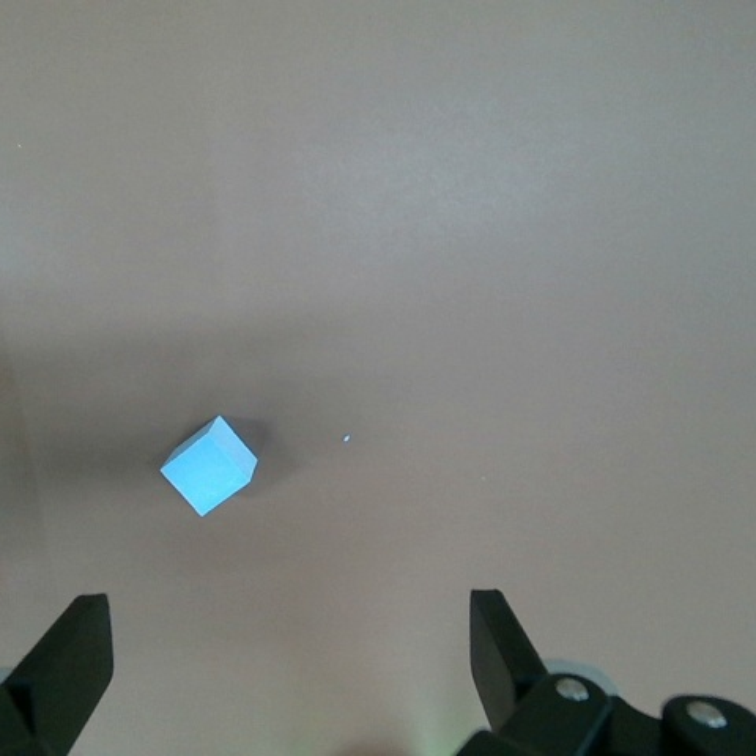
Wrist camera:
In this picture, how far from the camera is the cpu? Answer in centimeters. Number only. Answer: Not in this picture.
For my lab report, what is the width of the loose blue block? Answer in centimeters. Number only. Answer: 7.5
